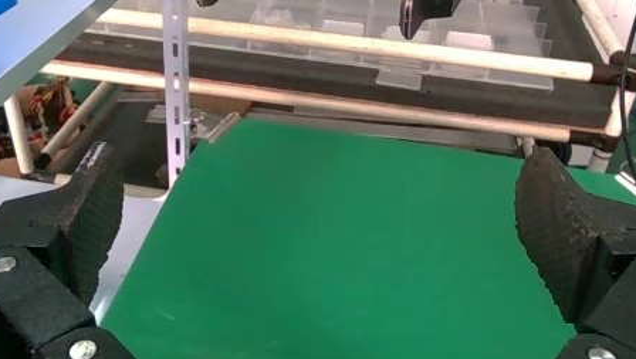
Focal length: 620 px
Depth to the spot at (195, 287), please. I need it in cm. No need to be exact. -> About 58 cm.
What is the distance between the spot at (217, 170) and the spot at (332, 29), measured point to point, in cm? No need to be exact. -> About 41 cm apart.
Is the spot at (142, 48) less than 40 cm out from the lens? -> nope
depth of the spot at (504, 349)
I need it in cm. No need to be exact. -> Somewhere near 56 cm.
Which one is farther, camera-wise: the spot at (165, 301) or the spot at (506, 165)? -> The spot at (506, 165) is the more distant one.
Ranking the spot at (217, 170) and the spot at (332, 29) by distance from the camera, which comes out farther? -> The spot at (332, 29) lies farther out.
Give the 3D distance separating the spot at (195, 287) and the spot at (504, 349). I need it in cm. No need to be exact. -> Around 28 cm, point to point.
